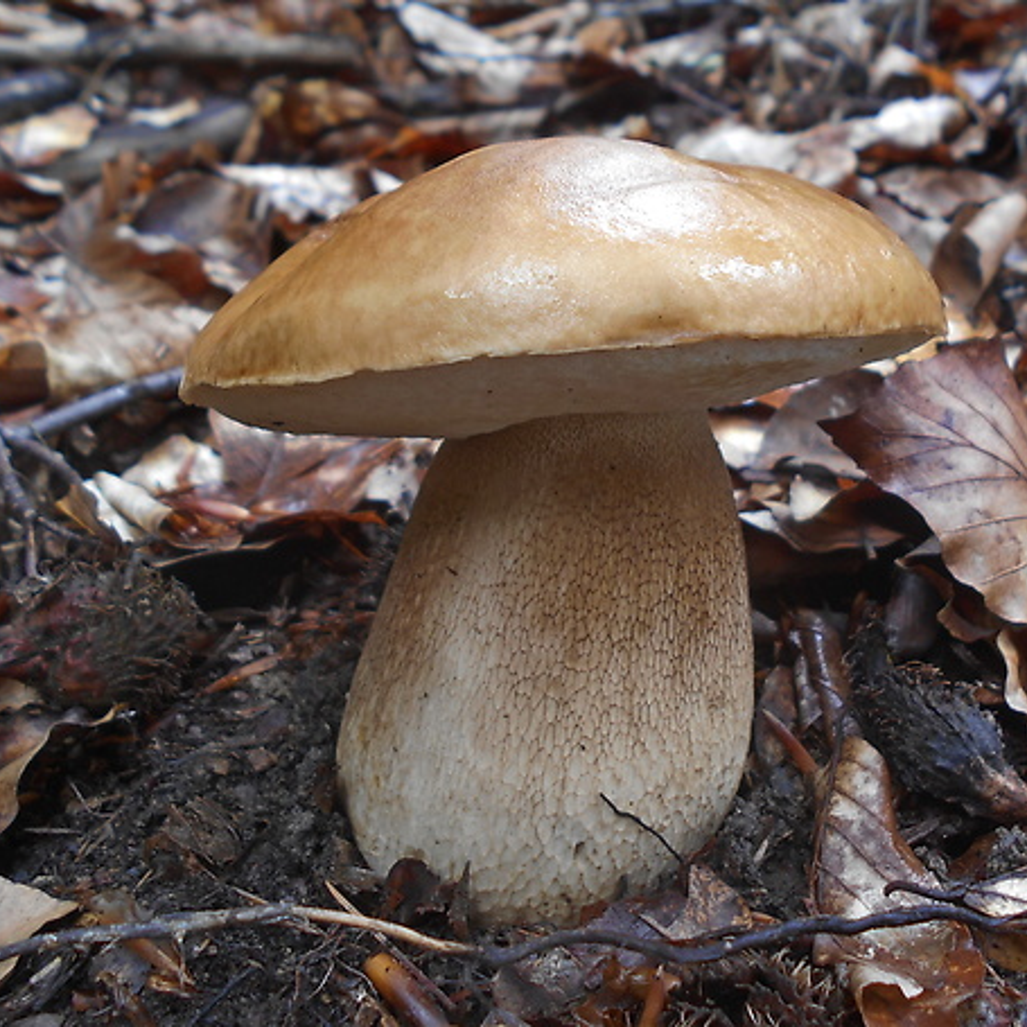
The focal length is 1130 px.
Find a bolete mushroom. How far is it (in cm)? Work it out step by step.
Location: (556, 484)
Edges: (502, 917), (603, 145)
Apparent size = √((603 − 502)² + (917 − 145)²) = 779 px
Real size ≈ 11.3 cm
Distance from the camera = focal length × real size ÷ apparent size = 1130 × 11.3 ÷ 779 = 16.4 cm
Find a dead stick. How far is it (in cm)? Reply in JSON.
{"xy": [111, 48], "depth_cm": 47.7}
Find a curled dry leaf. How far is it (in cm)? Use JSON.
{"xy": [969, 479], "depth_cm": 19.0}
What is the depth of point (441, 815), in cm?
16.7
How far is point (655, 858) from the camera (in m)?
0.169
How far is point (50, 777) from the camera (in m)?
0.190
